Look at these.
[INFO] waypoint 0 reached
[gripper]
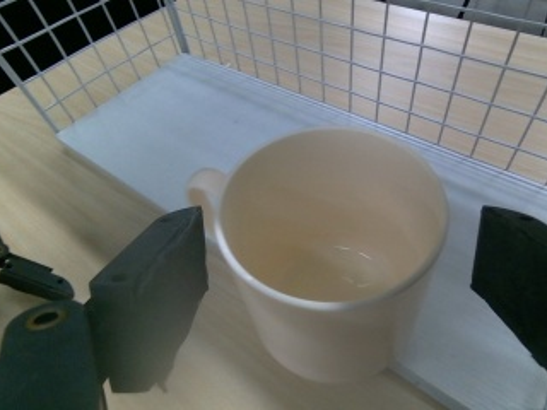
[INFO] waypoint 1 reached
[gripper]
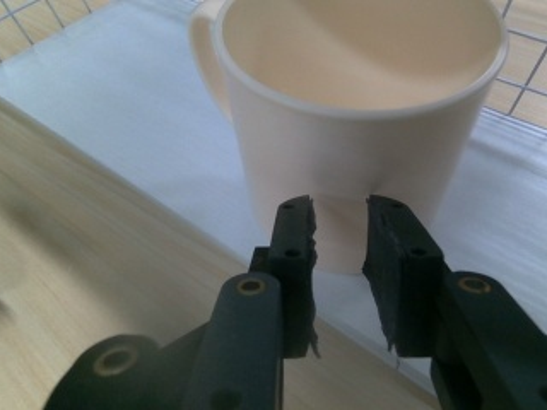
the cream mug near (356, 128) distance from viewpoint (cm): 7.8
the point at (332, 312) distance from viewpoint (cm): 15.2
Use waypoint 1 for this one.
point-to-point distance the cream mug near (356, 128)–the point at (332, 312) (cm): 9.5
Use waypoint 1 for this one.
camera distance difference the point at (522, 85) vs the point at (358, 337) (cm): 3.8
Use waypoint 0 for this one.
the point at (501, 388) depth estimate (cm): 16.5
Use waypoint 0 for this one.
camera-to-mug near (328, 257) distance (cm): 21.0
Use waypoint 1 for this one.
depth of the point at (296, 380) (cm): 15.1
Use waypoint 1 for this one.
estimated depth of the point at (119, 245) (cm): 19.7
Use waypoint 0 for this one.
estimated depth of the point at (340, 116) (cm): 30.2
